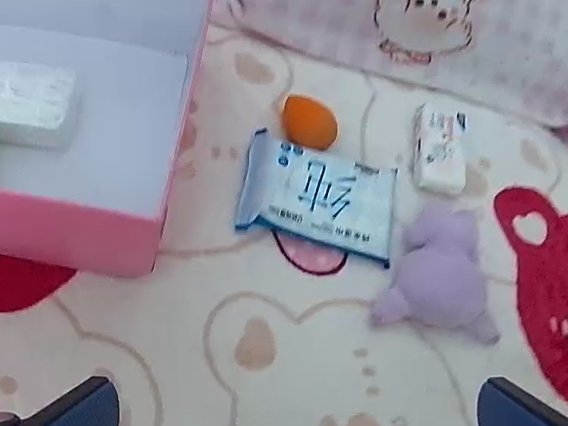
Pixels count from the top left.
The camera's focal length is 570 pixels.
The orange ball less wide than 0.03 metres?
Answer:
no
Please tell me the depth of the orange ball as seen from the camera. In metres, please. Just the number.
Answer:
0.437
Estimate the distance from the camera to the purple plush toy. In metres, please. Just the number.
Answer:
0.416
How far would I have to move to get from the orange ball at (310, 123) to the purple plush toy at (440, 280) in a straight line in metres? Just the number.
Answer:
0.157
